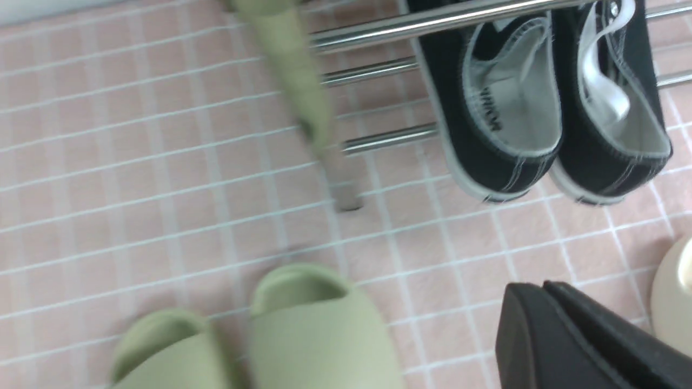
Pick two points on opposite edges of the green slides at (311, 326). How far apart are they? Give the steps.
Physical size ≈ 11.0 cm
Edge pixels: (251, 326), (386, 326)
Apparent size = 386 - 251 = 135 px
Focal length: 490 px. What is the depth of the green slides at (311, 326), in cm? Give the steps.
Distance = focal length · physical size / apparent size = 490 · 11.0 / 135 = 39.9 cm
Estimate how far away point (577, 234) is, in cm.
43.2
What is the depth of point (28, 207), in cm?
47.2
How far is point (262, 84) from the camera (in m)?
0.486
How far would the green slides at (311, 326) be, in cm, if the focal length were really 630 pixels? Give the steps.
Distance = focal length · physical size / apparent size = 630 · 11.0 / 135 = 51.3 cm
